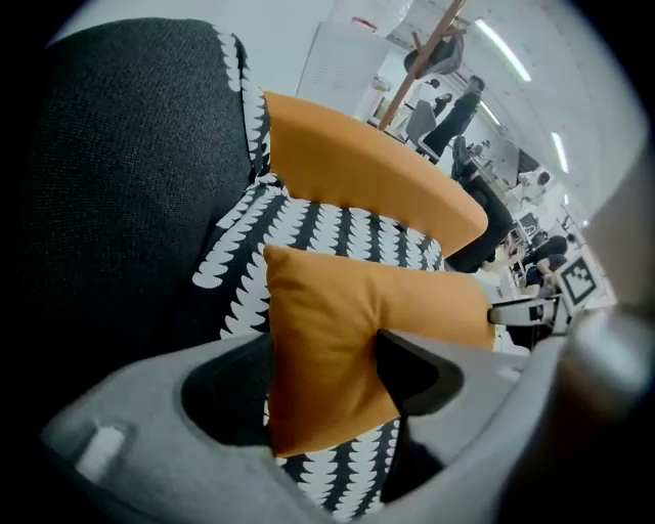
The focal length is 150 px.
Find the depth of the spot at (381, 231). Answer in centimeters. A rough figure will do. approx. 30 cm
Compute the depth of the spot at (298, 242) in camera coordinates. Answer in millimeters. approx. 229 mm
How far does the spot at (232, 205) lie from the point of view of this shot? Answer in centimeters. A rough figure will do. approx. 21 cm
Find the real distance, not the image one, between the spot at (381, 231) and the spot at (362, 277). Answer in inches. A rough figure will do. approx. 9 in
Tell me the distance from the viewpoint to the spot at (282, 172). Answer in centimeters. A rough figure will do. approx. 26 cm
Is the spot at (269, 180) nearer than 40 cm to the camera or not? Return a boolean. true
